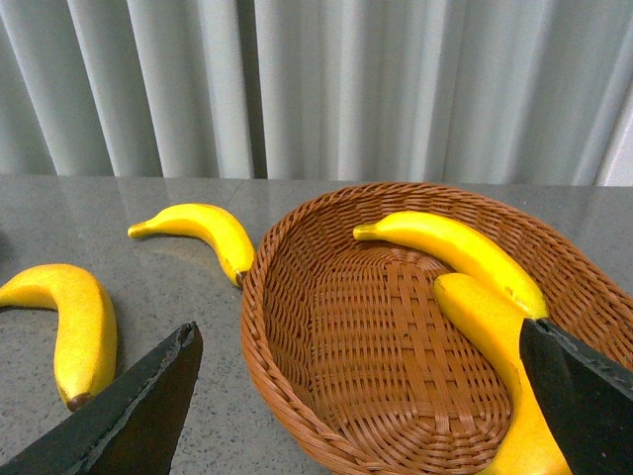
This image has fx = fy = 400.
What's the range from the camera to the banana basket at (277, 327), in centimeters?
27.3 cm
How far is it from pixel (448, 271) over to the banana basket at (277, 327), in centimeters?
19.3 cm
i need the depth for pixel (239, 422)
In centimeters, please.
25.4 cm
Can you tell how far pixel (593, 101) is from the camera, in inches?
22.9 in
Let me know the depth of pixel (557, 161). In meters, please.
0.630 m
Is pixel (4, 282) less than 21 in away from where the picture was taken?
yes
